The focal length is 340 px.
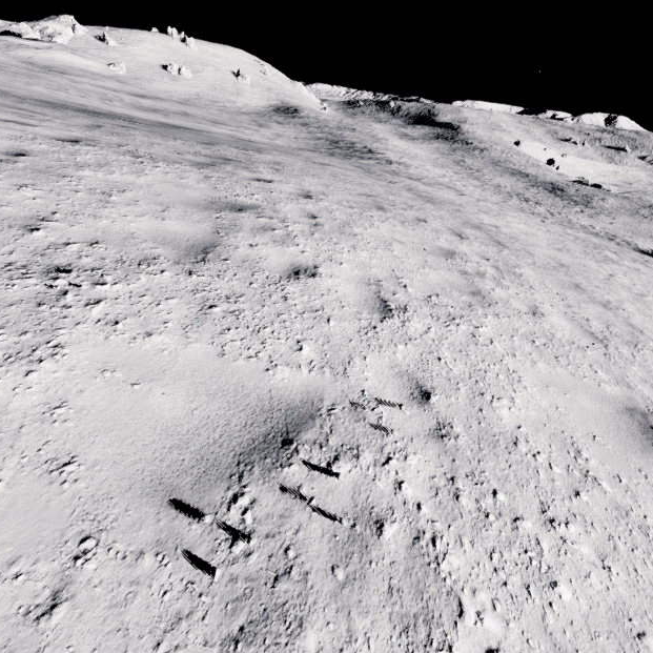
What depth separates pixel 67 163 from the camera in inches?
184

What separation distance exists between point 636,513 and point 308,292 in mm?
3354

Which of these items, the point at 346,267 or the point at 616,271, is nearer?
the point at 346,267

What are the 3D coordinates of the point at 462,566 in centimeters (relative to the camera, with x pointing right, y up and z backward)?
(74, -132, -186)

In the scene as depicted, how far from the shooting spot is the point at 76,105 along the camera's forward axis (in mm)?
18157

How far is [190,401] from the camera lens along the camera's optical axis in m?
2.16

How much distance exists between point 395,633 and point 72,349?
2.43 meters

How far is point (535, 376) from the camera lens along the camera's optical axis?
3838 mm

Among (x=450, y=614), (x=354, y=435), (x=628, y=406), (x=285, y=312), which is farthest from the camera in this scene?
(x=628, y=406)

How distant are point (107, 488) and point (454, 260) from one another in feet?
21.2

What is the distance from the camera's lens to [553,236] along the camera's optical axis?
17371 mm

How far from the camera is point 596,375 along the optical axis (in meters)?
4.43

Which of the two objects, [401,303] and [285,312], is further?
[401,303]

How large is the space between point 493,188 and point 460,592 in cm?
5764

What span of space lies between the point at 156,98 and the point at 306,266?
6984 cm

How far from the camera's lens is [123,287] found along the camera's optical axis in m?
2.85

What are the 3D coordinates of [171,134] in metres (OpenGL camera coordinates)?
(-4.95, 6.16, -10.70)

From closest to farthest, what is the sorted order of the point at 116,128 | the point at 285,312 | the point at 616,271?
1. the point at 285,312
2. the point at 116,128
3. the point at 616,271

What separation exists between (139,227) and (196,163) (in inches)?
148

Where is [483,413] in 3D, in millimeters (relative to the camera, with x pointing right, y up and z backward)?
(1390, -774, -3004)

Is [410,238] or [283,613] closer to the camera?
[283,613]

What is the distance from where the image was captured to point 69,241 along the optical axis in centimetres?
317

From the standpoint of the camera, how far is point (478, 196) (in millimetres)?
32725
